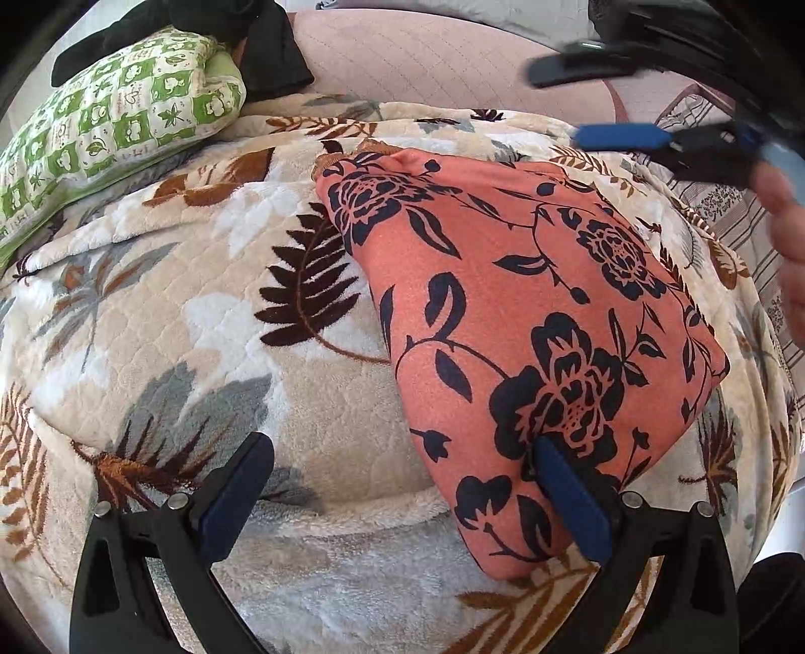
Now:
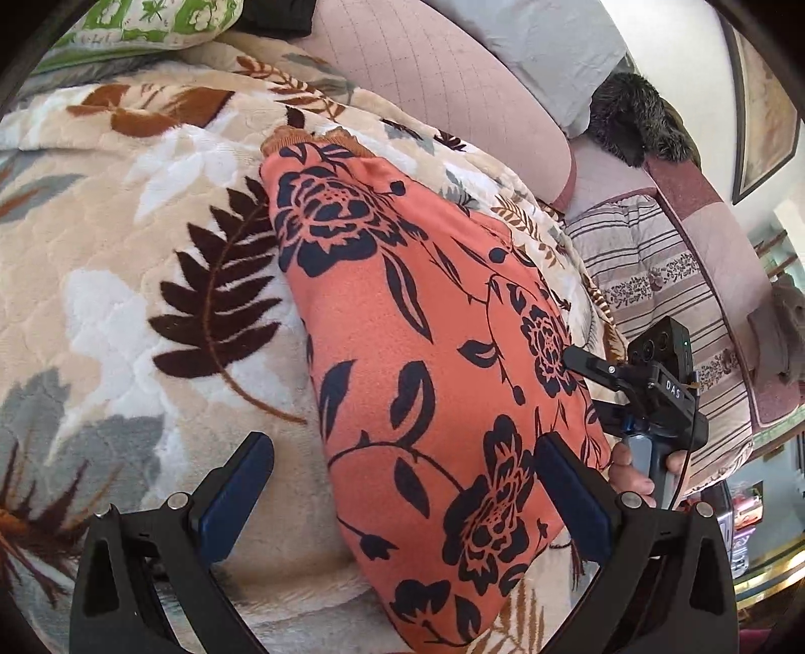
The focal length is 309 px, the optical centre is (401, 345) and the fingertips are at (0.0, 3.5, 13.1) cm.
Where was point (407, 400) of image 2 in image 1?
[437, 302]
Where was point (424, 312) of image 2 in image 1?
[450, 239]
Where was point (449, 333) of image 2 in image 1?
[483, 251]
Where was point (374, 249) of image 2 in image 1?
[398, 208]
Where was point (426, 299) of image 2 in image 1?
[453, 230]
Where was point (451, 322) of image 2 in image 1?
[485, 243]
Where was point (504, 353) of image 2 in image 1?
[557, 262]
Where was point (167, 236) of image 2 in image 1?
[258, 260]
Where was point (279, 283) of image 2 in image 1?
[354, 266]
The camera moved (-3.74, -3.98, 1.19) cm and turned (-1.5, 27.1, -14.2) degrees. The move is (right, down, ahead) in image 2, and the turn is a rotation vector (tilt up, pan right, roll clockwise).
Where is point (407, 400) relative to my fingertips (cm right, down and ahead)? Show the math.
In image 1: (437, 302)
Lens distortion: small
Without the rotation = (437, 302) rotated by (1.5, -27.1, 14.2) degrees = (299, 283)
Parallax in y = 283 - 400 = -117 px
Pixels from centre = 283 - 345 = -62 px
Depth = (focal length * move down - pixels from centre * move ahead) / parallax = (309 * (-3.98) - (-62) * 1.19) / (-117) = (-1229.82 - (-73.78)) / (-117) = -1156.04 / (-117) = 9.9 cm
Right of the camera = (x - centre x) * depth / focal length = (407 - 401) * 9.9 / 309 = 0.2 cm
Down from the camera = (y - centre y) * depth / focal length = (400 - 345) * 9.9 / 309 = 1.8 cm
From the fingertips = (right, down, depth) - fingertips = (0.2, 1.8, 9.9) - (0.0, 3.5, 13.1) = (0.2, -1.7, -3.2) cm
Between the fingers? no
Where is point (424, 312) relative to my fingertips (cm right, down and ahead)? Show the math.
In image 1: (450, 239)
Lens distortion: small
Without the rotation = (450, 239) rotated by (1.5, -27.1, 14.2) degrees = (329, 225)
Parallax in x = 329 - 424 = -95 px
Pixels from centre = 329 - 401 = -72 px
Depth = (focal length * move right - pixels from centre * move ahead) / parallax = (309 * (-3.74) - (-72) * 1.19) / (-95) = (-1155.66 - (-85.68)) / (-95) = -1069.98 / (-95) = 11.3 cm
Right of the camera = (x - centre x) * depth / focal length = (424 - 401) * 11.3 / 309 = 0.8 cm
Down from the camera = (y - centre y) * depth / focal length = (312 - 345) * 11.3 / 309 = -1.2 cm
From the fingertips = (right, down, depth) - fingertips = (0.8, -1.2, 11.3) - (0.0, 3.5, 13.1) = (0.8, -4.7, -1.8) cm
Between the fingers? no
